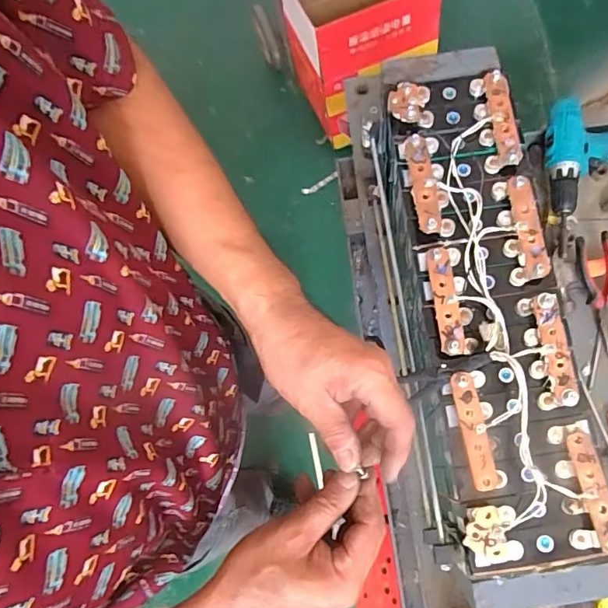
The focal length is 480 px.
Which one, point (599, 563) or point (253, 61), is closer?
point (599, 563)

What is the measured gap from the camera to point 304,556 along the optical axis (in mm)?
304

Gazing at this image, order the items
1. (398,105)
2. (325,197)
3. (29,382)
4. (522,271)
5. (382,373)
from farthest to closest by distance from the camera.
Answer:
1. (325,197)
2. (398,105)
3. (522,271)
4. (382,373)
5. (29,382)

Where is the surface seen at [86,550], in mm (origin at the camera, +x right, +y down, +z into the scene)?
(-110, 130, 257)

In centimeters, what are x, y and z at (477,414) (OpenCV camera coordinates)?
(16.0, 10.1, 41.1)

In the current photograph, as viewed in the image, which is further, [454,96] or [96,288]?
[454,96]

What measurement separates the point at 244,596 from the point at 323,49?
1322 millimetres

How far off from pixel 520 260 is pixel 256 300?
0.271 m

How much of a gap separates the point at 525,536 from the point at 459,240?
0.286 metres

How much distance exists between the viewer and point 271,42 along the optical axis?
1.694 metres

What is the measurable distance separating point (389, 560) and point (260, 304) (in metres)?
1.036

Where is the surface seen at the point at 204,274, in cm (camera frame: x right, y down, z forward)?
(-6.7, -1.8, 37.3)

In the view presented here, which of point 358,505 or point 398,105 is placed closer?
point 358,505

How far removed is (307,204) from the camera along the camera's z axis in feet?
5.527

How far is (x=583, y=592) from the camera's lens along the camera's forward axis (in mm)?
357

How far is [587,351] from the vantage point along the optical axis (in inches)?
27.66

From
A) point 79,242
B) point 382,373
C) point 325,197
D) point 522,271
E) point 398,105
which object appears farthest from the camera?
point 325,197

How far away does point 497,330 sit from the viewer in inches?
16.86

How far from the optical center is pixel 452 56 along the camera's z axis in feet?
1.804

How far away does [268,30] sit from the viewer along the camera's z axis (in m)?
1.692

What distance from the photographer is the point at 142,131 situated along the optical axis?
0.359m

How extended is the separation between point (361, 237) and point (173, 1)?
1.592 metres

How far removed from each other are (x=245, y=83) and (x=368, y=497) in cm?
176.1
